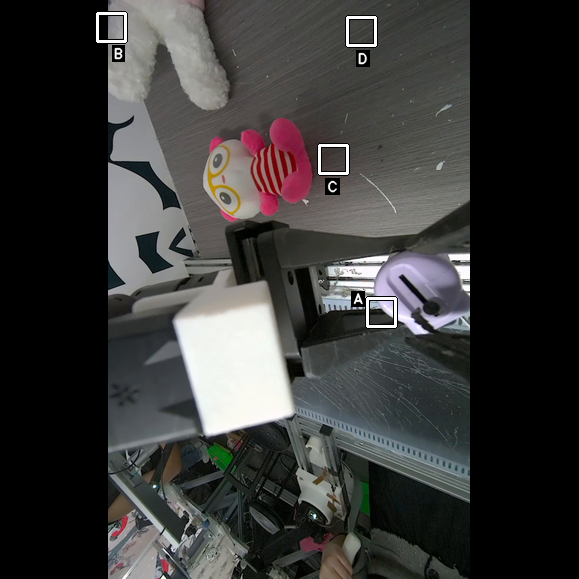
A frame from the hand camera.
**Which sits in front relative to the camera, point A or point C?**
Point A.

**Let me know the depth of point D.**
Depth: 278 mm.

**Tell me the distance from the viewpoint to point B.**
Somewhere near 317 mm.

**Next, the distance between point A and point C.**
About 302 mm.

